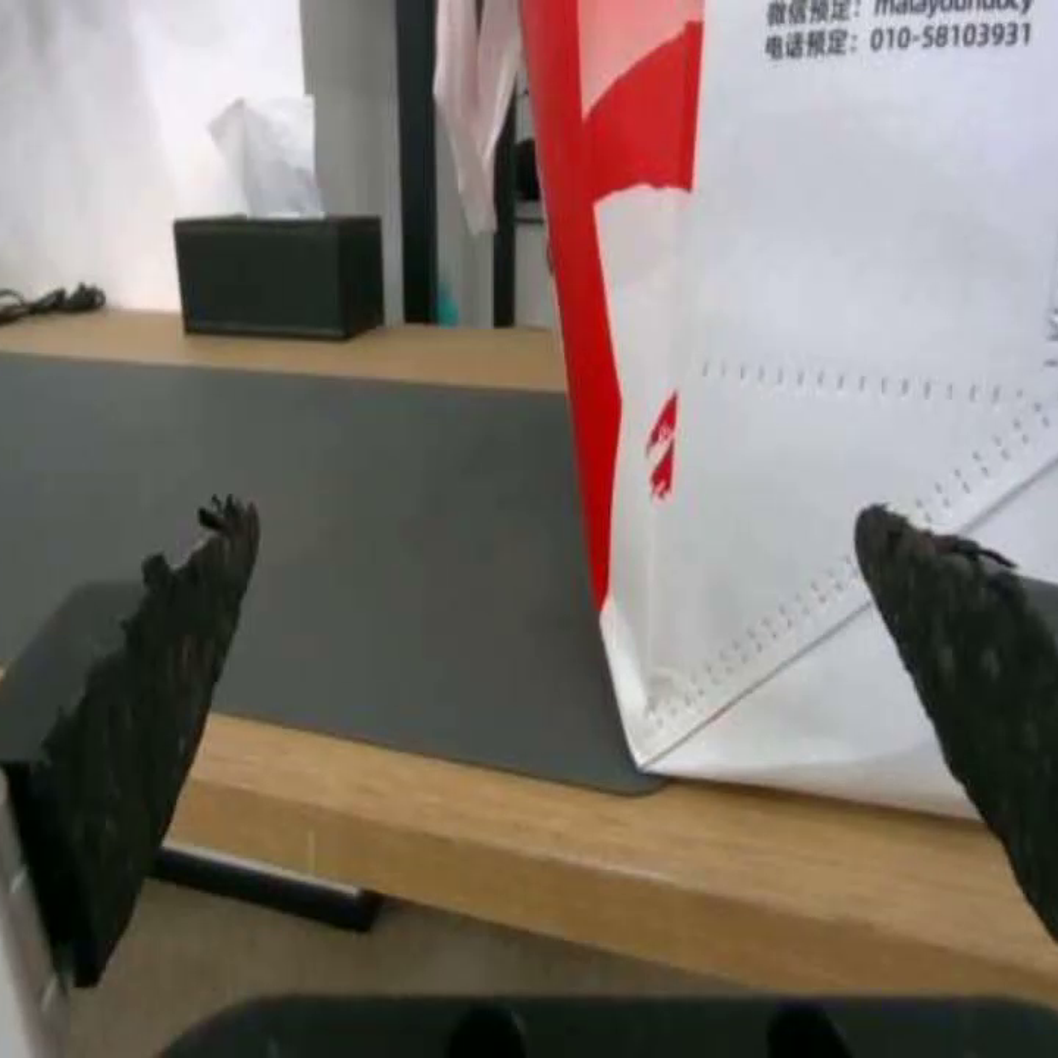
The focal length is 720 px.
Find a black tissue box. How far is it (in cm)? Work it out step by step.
Pixel: (300, 276)
Edge pixels: (180, 279), (381, 277)
Size in the image = √((381 − 180)² + (279 − 277)²) = 201 px
Physical size ≈ 22.8 cm
Depth = focal length × physical size ÷ size in the image = 720 × 22.8 ÷ 201 = 81.7 cm
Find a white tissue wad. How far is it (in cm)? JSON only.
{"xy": [260, 137], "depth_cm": 79.7}
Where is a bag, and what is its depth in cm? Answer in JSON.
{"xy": [877, 240], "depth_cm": 19.2}
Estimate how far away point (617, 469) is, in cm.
23.8
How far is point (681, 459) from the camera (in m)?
0.225
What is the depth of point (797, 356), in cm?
20.6
